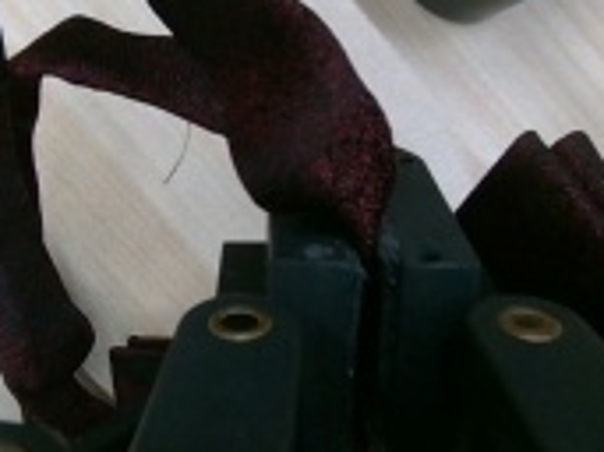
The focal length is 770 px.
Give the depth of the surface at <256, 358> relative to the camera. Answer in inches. around 2.7 in
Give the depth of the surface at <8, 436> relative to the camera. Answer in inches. around 2.4 in
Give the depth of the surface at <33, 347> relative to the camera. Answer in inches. around 6.2 in
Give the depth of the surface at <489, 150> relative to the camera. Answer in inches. around 7.9 in
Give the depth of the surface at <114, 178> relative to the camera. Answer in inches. around 7.0 in
